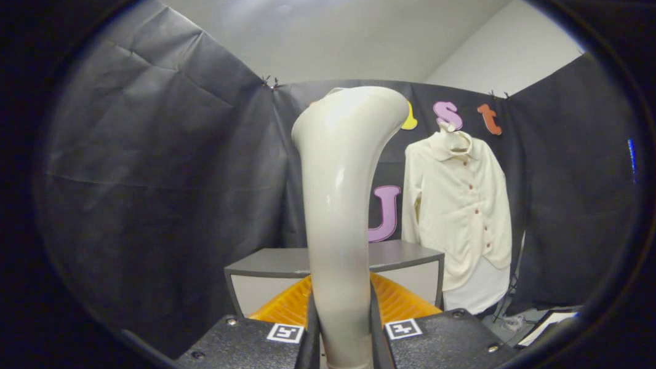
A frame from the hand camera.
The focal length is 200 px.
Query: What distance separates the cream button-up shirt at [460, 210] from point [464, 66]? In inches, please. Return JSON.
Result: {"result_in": 87.5}
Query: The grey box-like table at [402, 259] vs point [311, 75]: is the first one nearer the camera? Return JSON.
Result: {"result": true}
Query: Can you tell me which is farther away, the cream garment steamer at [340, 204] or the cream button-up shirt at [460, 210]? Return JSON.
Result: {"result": "cream button-up shirt"}
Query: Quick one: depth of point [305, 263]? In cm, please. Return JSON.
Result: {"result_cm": 45.7}
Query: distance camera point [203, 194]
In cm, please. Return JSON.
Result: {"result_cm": 53.6}
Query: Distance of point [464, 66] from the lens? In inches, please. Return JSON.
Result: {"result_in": 58.9}
